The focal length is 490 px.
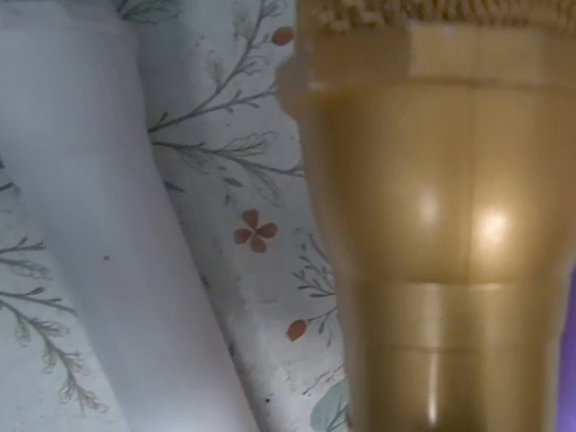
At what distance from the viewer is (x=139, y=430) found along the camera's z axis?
0.532ft

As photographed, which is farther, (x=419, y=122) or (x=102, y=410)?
(x=102, y=410)

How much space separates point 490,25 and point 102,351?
0.478ft

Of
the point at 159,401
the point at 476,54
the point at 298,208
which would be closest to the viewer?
the point at 476,54

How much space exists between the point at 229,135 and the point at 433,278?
14.2 centimetres

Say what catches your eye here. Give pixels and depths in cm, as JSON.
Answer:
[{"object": "gold microphone", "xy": [455, 233], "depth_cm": 5.6}]

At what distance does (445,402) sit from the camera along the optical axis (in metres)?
0.06

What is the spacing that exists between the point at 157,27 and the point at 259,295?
0.09m

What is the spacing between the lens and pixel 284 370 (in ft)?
0.60

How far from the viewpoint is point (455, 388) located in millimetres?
57

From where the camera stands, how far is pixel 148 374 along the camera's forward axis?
16.0 cm

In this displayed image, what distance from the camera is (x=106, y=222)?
0.535 ft

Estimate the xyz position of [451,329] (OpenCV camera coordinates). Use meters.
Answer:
(0.020, 0.013, 0.057)

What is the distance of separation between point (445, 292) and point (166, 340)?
4.78 inches

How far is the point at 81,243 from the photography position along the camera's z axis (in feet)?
0.54

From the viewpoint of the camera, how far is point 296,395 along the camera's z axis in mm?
182

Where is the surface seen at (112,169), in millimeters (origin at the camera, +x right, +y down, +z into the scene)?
(-47, -11, 165)

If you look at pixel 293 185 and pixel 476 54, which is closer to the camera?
pixel 476 54
